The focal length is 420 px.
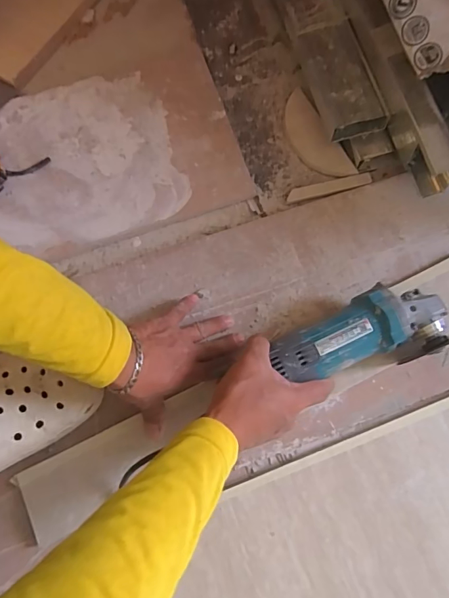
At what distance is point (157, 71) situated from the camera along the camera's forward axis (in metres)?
0.62

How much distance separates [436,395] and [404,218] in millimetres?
229

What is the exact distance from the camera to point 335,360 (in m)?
0.44

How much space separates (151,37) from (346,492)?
698 mm

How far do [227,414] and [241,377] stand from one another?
0.120 feet

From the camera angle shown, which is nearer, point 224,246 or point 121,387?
point 121,387

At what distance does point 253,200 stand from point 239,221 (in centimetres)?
3.4

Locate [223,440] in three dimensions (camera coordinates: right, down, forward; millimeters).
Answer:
(0, 120, 364)

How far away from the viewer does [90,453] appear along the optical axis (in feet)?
1.64

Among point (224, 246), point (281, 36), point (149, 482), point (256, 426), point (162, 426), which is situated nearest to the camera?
point (149, 482)

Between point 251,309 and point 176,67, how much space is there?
0.38 meters

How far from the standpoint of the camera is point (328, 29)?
22.36 inches

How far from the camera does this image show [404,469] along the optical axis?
1.551 ft

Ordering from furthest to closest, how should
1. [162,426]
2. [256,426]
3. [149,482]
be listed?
[162,426] → [256,426] → [149,482]

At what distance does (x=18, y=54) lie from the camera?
2.360ft

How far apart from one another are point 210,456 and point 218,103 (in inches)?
18.62

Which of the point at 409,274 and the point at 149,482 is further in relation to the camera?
the point at 409,274

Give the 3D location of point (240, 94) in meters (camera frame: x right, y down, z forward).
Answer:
(0.024, -0.304, 0.617)

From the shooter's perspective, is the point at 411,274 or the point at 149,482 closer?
the point at 149,482

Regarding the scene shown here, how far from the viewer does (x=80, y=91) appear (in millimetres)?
610

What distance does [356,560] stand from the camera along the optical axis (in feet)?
1.49

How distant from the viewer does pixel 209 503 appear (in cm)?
34.3

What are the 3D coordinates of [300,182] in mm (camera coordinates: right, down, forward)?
(106, -163, 580)
